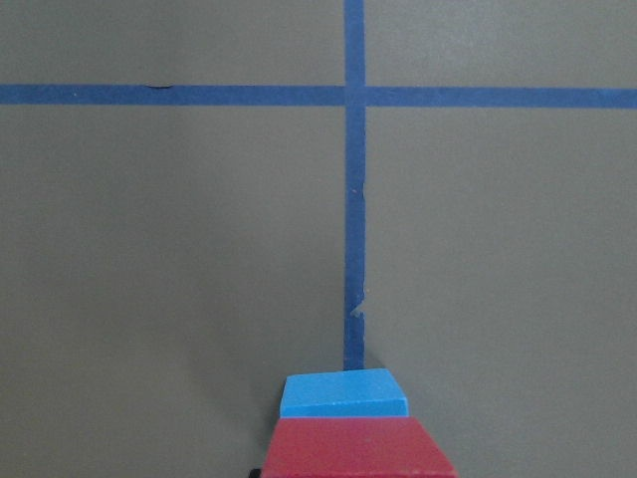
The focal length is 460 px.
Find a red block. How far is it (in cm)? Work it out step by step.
Position in the image: (383, 447)
Opposite edges: (270, 447), (438, 447)
Span in the image = 438 - 270 = 168 px
Actual span ≈ 5.0 cm
Distance from the camera = focal length · actual span / span in the image = 460 · 5.0 / 168 = 13.7 cm
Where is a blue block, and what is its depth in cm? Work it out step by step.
Position in the image: (370, 392)
Opposite edges: (283, 395), (403, 392)
Span in the image = √((403 - 283)² + (395 - 392)²) = 120 px
Actual span ≈ 4.8 cm
Distance from the camera = focal length · actual span / span in the image = 460 · 4.8 / 120 = 18.4 cm
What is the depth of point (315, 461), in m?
0.130
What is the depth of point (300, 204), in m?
0.223
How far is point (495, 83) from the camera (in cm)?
22.7
